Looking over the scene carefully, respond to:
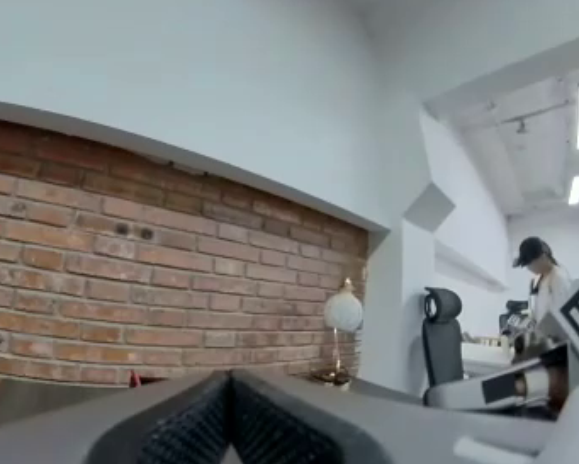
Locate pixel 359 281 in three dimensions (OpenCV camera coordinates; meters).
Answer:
(0.348, 0.238, 1.277)

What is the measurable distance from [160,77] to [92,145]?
0.28 m

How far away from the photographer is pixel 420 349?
1232 mm

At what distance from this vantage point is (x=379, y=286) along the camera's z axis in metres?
1.26

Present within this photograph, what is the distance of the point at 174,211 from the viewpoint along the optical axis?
0.71 m

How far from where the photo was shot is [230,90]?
0.76 metres

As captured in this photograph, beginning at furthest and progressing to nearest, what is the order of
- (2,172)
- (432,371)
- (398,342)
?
(398,342) > (432,371) > (2,172)

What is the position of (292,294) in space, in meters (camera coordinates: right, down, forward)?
(0.018, 0.240, 0.976)

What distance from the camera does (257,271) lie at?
0.88 metres

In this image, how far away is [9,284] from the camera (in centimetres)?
37.3

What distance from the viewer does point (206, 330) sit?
0.72 m

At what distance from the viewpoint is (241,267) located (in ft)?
2.76

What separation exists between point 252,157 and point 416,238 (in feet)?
3.23

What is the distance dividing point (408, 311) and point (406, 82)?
1.24 metres

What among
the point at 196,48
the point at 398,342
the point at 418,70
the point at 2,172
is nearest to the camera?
the point at 2,172

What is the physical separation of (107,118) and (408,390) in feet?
5.32

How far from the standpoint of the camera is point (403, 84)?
1403 millimetres

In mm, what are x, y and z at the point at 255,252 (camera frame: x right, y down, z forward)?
(-116, 71, 888)

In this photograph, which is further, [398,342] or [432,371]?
[398,342]

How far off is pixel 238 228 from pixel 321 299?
48.6 centimetres

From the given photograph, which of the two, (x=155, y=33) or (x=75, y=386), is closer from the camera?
(x=75, y=386)

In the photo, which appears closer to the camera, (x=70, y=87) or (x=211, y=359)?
(x=70, y=87)

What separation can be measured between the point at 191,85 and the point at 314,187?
0.53 m
